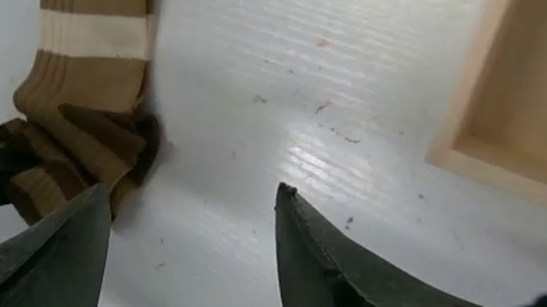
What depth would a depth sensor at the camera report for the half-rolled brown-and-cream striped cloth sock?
29.2 centimeters from the camera.

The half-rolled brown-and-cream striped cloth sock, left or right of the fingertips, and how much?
5.9 centimeters to the left, approximately.

